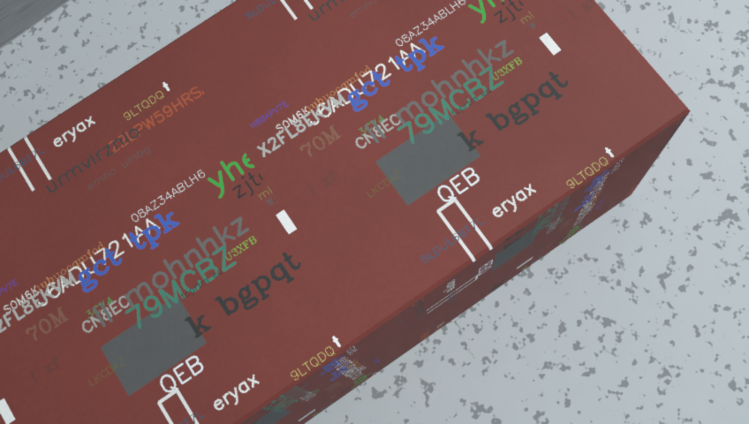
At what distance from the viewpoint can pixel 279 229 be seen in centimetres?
19.0

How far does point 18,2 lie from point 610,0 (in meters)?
1.154

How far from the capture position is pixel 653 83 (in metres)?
0.192

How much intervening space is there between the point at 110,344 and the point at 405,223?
0.220 ft

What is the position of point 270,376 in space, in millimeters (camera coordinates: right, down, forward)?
(-21, 34, 181)

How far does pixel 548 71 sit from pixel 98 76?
0.149m

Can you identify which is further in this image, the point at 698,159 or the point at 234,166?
the point at 698,159

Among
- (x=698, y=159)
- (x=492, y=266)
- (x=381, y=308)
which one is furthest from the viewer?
(x=698, y=159)

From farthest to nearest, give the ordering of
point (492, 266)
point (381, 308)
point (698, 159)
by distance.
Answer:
point (698, 159) > point (492, 266) > point (381, 308)

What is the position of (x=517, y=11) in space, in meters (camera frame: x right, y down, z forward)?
(0.032, -0.045, 0.199)

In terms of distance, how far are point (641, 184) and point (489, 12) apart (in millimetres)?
83

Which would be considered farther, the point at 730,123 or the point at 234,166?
the point at 730,123

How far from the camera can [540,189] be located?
0.614 feet

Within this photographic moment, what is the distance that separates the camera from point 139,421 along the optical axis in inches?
7.13

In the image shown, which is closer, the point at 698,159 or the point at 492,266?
the point at 492,266

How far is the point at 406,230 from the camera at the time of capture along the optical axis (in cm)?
18.7

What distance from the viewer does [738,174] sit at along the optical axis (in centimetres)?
25.2

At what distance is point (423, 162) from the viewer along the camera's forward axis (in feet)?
0.627

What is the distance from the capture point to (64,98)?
0.275 metres

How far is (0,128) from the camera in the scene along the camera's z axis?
27.4cm

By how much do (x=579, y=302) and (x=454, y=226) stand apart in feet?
0.245

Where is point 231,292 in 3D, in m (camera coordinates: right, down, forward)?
(-0.030, 0.017, 0.187)

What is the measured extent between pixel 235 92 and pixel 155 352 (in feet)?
0.196
